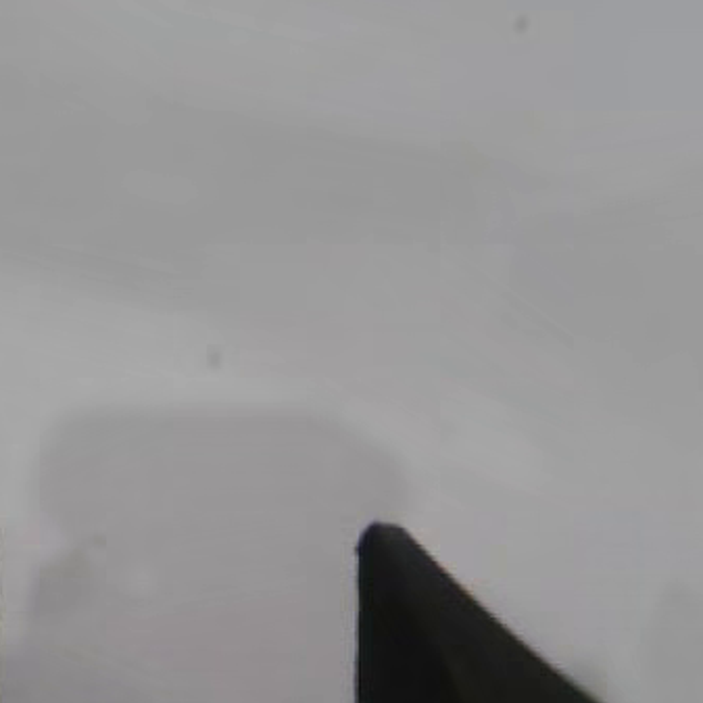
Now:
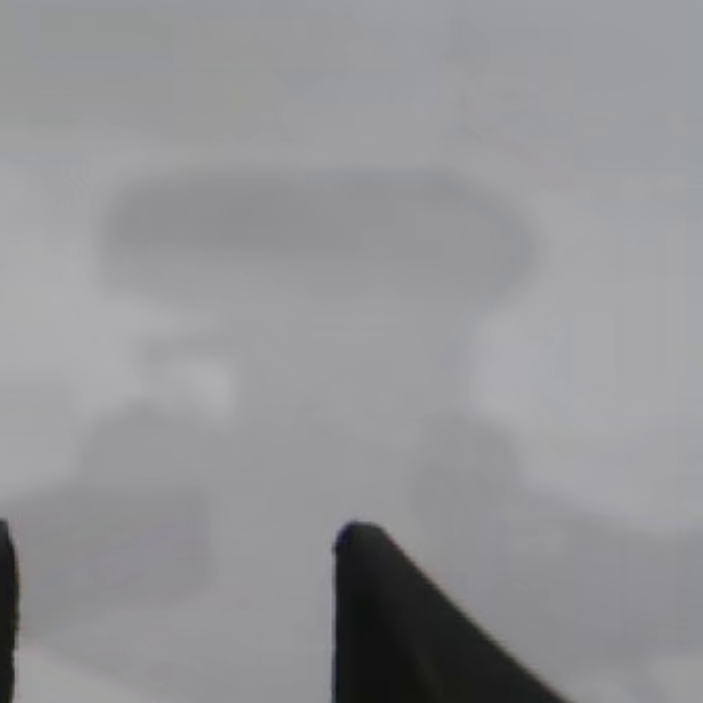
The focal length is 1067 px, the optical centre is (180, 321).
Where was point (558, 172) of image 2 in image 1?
out of view
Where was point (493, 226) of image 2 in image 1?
out of view
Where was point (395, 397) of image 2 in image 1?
out of view
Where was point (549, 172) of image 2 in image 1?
out of view
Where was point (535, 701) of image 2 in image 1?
on the gripper
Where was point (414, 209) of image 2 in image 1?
out of view
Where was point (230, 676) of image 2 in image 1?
out of view
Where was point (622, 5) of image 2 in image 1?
out of view
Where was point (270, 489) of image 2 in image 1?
out of view
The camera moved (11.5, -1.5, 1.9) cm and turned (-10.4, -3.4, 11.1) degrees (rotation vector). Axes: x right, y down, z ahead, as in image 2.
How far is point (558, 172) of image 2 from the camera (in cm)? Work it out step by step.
Match in image 1: out of view, so can't triangulate
Depth ≈ 20.4 cm
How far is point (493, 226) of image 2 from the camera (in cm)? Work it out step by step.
Match in image 1: out of view, so can't triangulate
Depth ≈ 20.6 cm
